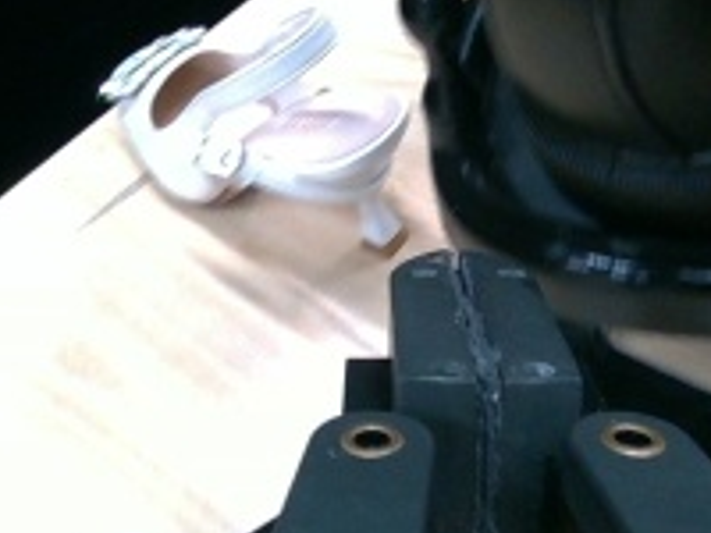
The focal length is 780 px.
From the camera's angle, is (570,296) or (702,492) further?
(570,296)

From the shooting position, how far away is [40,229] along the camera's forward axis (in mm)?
416

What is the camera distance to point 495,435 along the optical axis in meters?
0.08

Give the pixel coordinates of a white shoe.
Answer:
(254,119)

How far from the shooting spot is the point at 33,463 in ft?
1.04

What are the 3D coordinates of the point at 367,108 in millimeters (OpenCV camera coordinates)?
(5, -61, 298)

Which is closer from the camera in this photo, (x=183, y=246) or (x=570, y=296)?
(x=570, y=296)

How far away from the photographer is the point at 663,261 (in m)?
0.16

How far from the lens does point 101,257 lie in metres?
0.39

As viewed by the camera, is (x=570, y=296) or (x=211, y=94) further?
(x=211, y=94)

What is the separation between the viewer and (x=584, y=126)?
0.15 m

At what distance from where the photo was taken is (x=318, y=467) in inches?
2.75

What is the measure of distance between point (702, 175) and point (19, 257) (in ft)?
1.16

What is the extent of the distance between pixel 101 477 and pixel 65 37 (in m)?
0.90

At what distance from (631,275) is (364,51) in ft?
1.02

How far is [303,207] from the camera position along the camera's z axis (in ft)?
1.21

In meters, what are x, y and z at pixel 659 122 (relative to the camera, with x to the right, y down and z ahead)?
(0.056, -0.027, 0.140)

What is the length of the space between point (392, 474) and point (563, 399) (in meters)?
0.02
